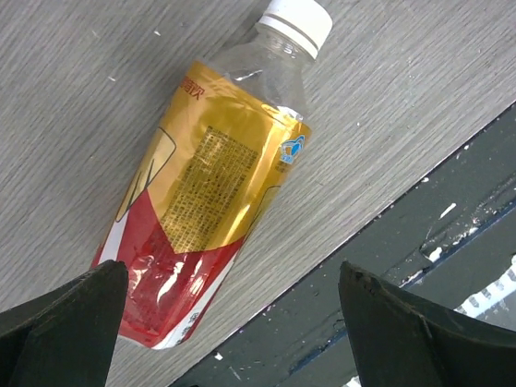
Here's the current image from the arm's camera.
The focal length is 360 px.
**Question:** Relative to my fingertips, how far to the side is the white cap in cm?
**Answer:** Right 3.0 cm

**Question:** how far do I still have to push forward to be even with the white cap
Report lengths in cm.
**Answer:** 8.1 cm

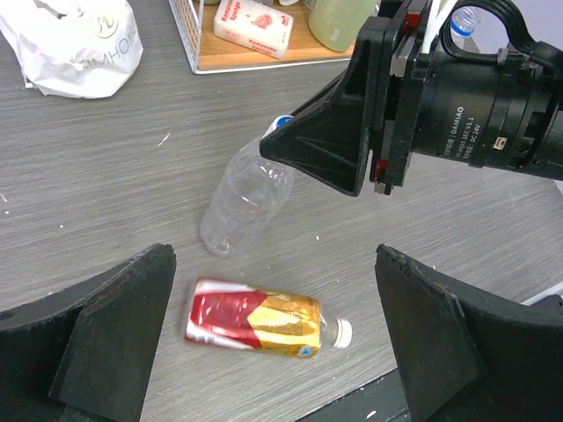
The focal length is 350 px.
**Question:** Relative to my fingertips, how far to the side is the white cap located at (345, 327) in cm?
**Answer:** Right 8.3 cm

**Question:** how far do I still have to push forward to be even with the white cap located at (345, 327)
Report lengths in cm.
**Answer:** 8.5 cm

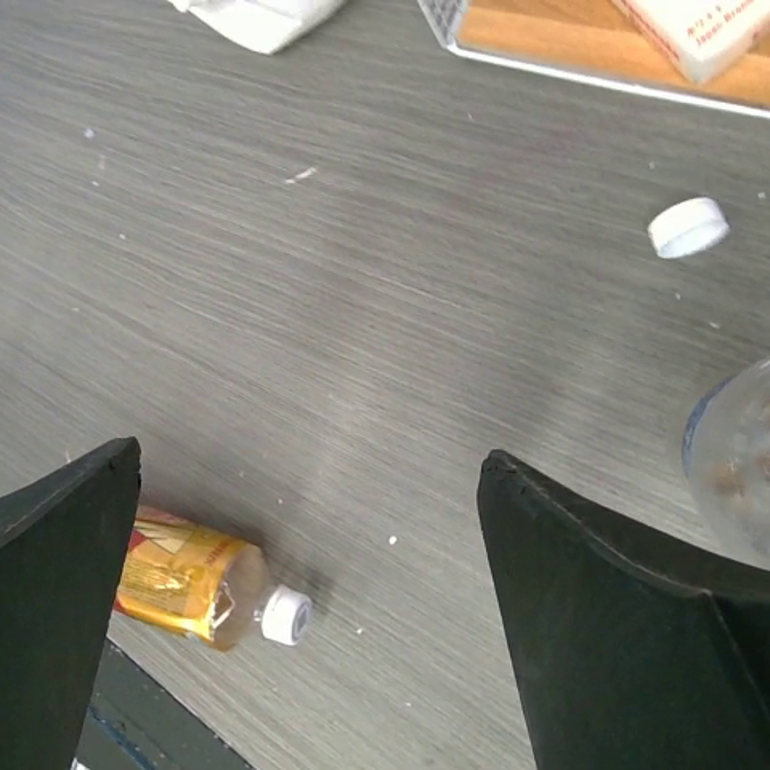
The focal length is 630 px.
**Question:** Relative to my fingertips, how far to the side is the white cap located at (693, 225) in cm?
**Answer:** Right 17.4 cm

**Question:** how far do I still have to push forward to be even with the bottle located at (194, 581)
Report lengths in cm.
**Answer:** 6.6 cm

